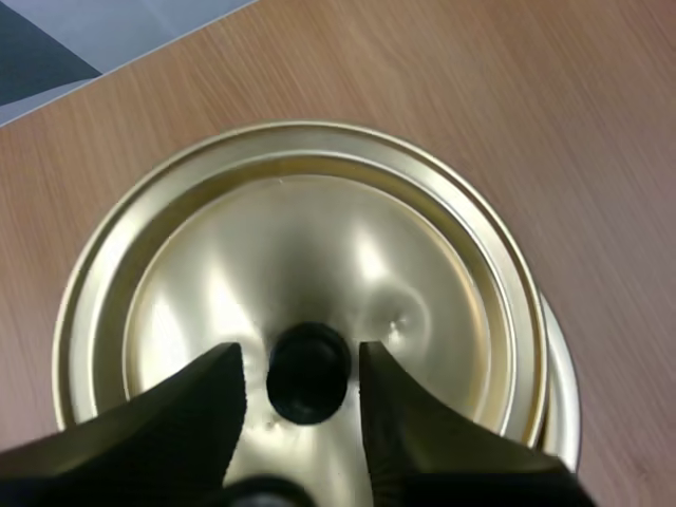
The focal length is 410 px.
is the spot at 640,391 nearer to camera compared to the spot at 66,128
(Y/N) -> Y
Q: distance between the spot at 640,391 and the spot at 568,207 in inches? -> about 3.9 inches
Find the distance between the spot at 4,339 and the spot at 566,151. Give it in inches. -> about 13.9 inches
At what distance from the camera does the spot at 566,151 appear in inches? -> about 8.8 inches
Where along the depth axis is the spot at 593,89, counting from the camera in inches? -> about 8.9 inches
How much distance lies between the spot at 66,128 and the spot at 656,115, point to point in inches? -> about 14.0 inches
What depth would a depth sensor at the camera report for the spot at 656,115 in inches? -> about 8.7 inches
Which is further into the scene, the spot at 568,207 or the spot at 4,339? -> the spot at 4,339
